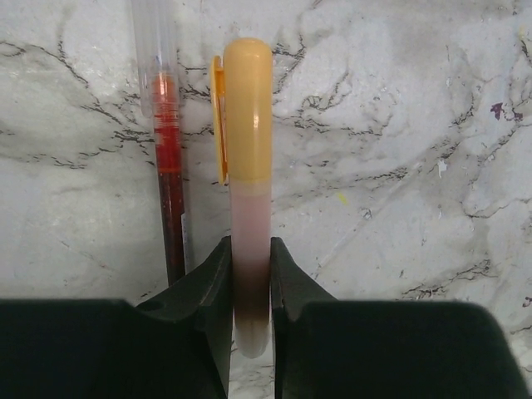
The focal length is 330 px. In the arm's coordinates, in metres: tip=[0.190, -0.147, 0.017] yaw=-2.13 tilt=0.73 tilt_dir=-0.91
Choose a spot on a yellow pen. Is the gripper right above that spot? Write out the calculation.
Yellow pen: at (241, 82)
Going straight down, the gripper lands at: (250, 240)
Error right in the image ~ -0.015 m
Error up in the image ~ 0.063 m
Image right, in the arm's axes = (cos(yaw), sin(yaw)) = (cos(-2.13), sin(-2.13)) = (-0.531, -0.848)
Image up, in the arm's axes = (-sin(yaw), cos(yaw)) = (0.848, -0.531)
Move = error right * image right + error up * image up = -0.015 * (-0.531, -0.848) + 0.063 * (0.848, -0.531) = (0.061, -0.021) m
Goal = tip + move = (0.190, -0.147) + (0.061, -0.021) = (0.251, -0.168) m
Distance to move = sqrt(0.061**2 + (-0.021)**2) = 0.065 m
Lined up (within 0.02 m)? 0.065 >= 0.02, so no
